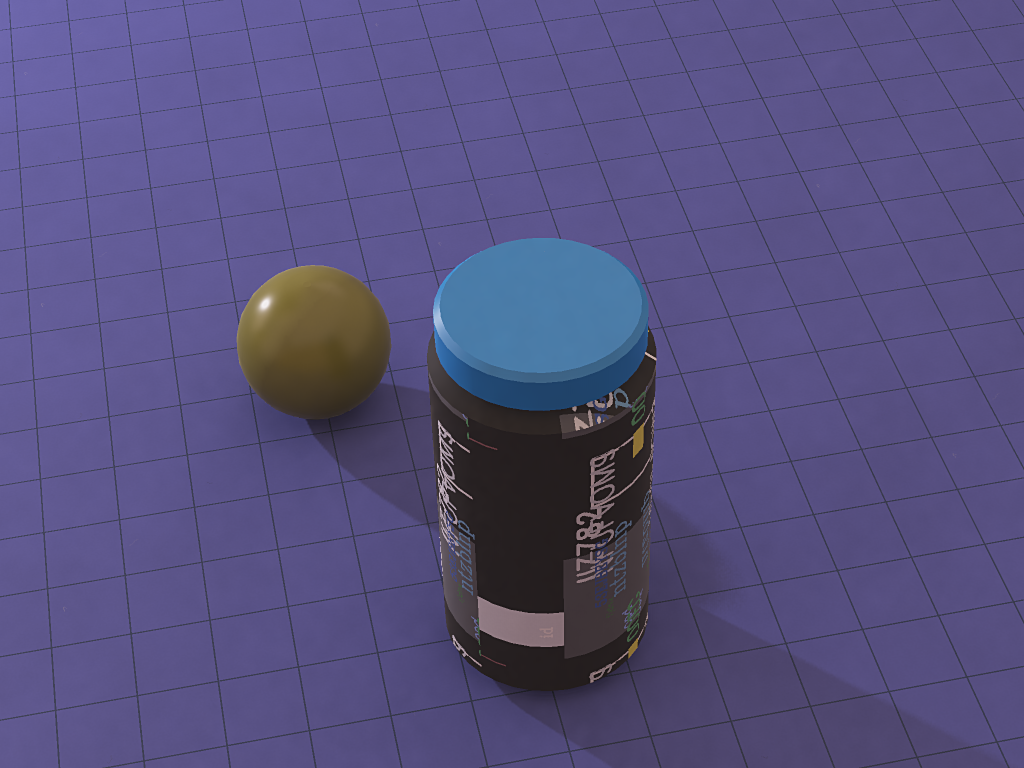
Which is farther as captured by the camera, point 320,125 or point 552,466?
point 320,125

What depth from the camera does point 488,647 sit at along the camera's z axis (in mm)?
678

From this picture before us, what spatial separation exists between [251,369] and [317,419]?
0.109 ft

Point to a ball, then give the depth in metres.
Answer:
[313,342], 0.747 metres

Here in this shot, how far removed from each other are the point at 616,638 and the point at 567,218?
241 millimetres

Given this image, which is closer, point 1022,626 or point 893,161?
point 1022,626

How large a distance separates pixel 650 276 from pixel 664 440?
0.092m

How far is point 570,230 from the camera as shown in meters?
0.862

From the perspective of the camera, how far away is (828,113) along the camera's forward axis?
915 mm

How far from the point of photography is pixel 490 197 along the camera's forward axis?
0.879 m

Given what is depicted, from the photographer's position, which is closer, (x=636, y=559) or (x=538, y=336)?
(x=538, y=336)

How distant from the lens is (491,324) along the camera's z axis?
60.7cm

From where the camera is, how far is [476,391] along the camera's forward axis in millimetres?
603

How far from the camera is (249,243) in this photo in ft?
2.824

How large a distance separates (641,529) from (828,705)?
0.298 feet

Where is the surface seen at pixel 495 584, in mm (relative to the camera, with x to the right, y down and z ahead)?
(-5, 62, 654)

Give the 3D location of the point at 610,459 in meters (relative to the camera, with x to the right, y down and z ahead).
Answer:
(0.029, 0.022, 0.618)

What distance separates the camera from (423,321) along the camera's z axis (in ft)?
2.704
